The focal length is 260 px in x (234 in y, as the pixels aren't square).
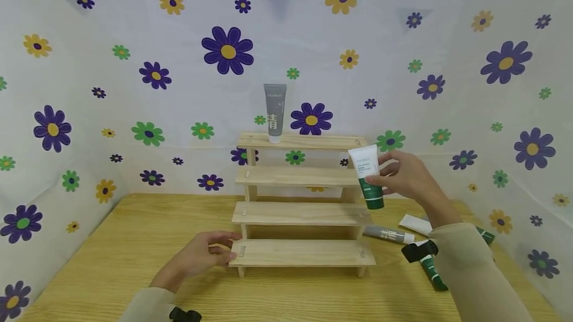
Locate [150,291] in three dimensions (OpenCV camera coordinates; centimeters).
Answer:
(-20.6, 22.1, 40.5)

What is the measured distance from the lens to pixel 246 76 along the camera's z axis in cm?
57.0

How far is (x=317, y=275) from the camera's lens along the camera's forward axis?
1.773ft

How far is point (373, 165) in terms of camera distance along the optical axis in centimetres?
48.2

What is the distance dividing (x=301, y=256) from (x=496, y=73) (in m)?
0.602

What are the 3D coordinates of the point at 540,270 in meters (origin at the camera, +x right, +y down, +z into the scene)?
(0.525, 0.251, 0.501)

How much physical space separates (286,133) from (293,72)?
153mm

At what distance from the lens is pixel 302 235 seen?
1.980 ft

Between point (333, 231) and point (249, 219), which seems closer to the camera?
point (249, 219)

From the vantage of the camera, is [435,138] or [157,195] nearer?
[435,138]

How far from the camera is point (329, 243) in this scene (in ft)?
1.862

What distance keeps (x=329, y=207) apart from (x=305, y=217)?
6.2cm

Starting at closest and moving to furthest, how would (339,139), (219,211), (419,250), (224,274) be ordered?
(419,250) < (224,274) < (339,139) < (219,211)

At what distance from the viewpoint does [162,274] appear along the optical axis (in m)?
0.432

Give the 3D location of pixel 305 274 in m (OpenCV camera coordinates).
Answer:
(0.040, 0.266, 0.542)

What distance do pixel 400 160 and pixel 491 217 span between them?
42.1cm

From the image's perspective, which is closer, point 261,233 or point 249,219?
point 249,219

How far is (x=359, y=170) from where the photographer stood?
491 millimetres

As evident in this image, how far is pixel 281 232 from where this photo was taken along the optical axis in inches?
24.34

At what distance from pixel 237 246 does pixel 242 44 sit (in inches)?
17.67

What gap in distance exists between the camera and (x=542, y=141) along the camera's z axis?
49.8 cm

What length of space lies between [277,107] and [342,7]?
0.757 feet

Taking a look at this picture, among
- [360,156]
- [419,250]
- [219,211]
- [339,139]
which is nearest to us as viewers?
[419,250]
